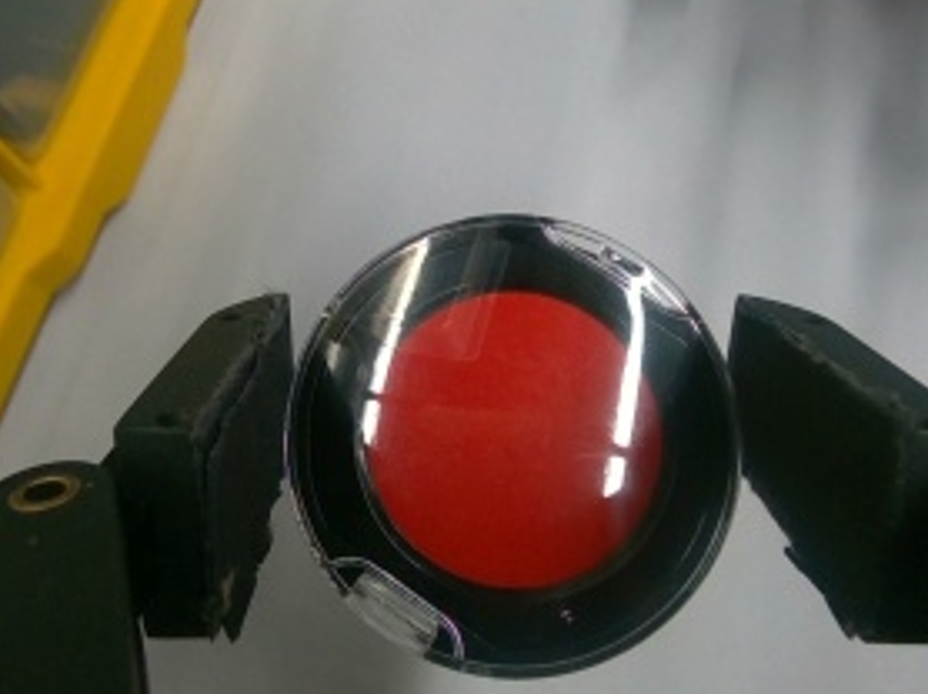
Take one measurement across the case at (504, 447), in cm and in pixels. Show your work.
Actual size ≈ 5.1 cm
Edges: (288, 447), (736, 447)
Apparent size = 736 - 288 = 448 px
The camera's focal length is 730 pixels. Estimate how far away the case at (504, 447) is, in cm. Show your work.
Depth = focal length · actual size / apparent size = 730 · 5.1 / 448 = 8.3 cm
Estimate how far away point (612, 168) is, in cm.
21.8
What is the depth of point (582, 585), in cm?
8.0
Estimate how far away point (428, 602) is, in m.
0.08
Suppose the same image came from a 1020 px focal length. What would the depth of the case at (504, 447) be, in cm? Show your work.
Depth = focal length · actual size / apparent size = 1020 · 5.1 / 448 = 11.6 cm
